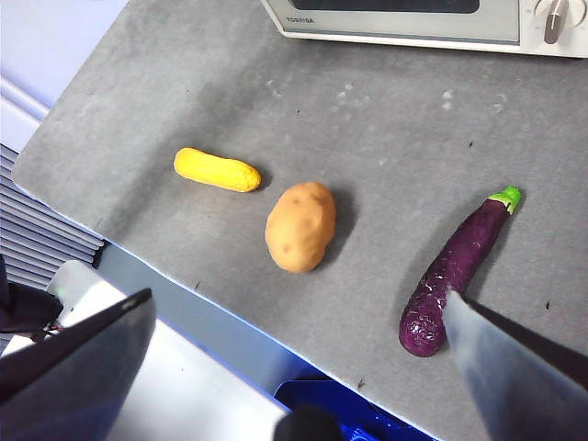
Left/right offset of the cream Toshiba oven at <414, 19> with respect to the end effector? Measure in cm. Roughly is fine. Right by 11cm
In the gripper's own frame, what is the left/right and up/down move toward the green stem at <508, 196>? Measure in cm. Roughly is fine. Right by 17cm, down by 4cm
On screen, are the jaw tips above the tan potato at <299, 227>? No
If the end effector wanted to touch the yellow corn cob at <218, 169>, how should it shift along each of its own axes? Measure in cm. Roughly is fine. Left by 10cm, down by 5cm, forward by 36cm
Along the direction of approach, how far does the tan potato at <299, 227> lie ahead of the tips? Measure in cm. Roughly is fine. 24cm
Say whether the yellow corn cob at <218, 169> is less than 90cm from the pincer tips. Yes
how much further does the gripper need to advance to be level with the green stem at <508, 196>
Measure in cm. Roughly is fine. 22cm
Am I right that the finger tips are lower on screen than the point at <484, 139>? Yes
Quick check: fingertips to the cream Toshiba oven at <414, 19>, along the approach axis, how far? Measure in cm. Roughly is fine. 35cm
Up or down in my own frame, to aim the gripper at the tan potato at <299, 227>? Down
